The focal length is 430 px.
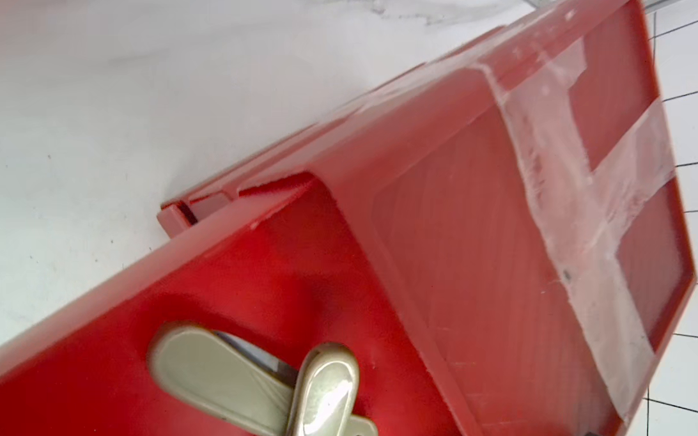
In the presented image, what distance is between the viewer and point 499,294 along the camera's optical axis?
0.480ft

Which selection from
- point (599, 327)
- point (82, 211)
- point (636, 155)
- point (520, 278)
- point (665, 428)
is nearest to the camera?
point (520, 278)

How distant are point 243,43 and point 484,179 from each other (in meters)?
0.25

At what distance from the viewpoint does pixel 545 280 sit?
0.16 metres

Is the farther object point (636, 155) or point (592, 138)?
point (636, 155)

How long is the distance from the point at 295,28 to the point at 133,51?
117 millimetres

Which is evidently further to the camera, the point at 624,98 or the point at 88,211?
the point at 88,211

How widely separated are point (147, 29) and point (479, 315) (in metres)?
0.28

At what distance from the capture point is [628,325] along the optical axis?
19.4 centimetres

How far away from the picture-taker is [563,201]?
6.59 inches

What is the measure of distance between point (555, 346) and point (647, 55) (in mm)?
150

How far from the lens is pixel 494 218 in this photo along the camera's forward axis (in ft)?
0.48

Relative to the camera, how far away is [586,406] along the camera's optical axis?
0.17 meters

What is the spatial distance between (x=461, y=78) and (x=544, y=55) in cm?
4.6

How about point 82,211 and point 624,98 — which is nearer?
point 624,98

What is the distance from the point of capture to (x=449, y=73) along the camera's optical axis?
5.68 inches

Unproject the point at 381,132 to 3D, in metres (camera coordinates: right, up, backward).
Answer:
(0.010, 0.023, -0.126)

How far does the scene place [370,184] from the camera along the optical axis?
11.9 centimetres

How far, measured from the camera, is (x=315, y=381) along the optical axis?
150mm

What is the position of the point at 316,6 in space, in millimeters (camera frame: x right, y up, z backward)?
(-23, 159, -370)

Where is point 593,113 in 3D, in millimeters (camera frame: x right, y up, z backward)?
(109, 44, -181)

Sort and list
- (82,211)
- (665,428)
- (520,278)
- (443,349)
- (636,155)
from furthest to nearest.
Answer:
1. (665,428)
2. (82,211)
3. (636,155)
4. (520,278)
5. (443,349)

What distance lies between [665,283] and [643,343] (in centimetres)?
4.5
